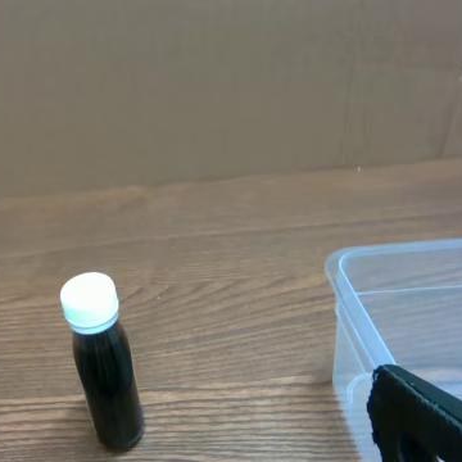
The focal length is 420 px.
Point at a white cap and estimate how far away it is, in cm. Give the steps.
Location: (89, 300)
Opposite edges: (63, 310), (116, 296)
Apparent size = √((116 - 63)² + (310 - 296)²) = 55 px
Physical size ≈ 2.8 cm
Distance = focal length × physical size / apparent size = 420 × 2.8 / 55 = 21.4 cm
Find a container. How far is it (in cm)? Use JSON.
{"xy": [457, 308], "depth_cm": 26.7}
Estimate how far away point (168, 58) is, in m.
0.524
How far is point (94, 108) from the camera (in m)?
0.555
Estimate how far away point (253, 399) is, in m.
0.282
